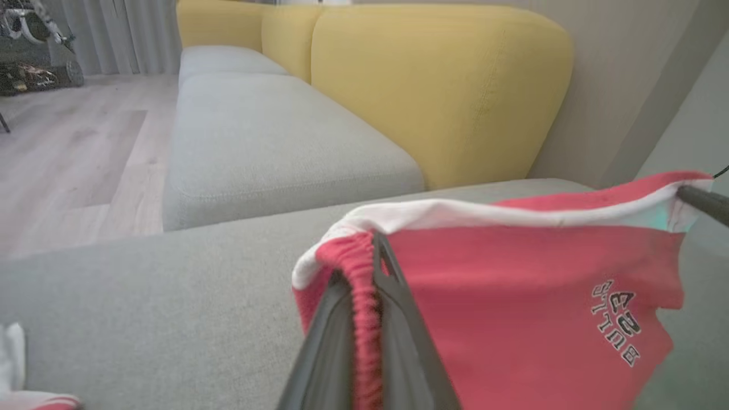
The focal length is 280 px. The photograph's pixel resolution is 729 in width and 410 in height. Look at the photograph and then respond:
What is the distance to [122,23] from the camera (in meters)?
2.49

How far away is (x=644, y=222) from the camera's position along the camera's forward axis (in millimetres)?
182

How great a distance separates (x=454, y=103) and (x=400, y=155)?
6.66 inches

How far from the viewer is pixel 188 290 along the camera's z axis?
0.27 meters

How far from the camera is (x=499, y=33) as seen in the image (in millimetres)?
547

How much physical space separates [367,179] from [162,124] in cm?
166.8

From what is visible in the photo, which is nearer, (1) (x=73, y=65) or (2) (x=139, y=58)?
(1) (x=73, y=65)

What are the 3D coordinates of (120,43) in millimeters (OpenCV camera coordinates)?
(-2375, -1698, 2561)

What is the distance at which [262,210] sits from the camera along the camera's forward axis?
1.688 ft

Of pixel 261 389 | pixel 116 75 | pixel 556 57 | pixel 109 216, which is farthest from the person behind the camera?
pixel 116 75

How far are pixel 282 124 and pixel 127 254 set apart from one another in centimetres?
50.0

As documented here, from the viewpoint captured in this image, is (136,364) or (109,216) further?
(109,216)

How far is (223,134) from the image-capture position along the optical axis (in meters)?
0.64

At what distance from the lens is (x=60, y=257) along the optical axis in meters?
0.29

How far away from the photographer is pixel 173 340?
0.729 feet

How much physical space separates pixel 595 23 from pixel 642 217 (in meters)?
0.71

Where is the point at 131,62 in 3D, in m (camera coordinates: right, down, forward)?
(-2.345, -1.569, 2.679)

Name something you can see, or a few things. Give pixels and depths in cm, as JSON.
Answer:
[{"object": "floor", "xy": [73, 147], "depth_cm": 128.6}, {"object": "puckered elastic waistband", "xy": [359, 265], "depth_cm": 8.0}]
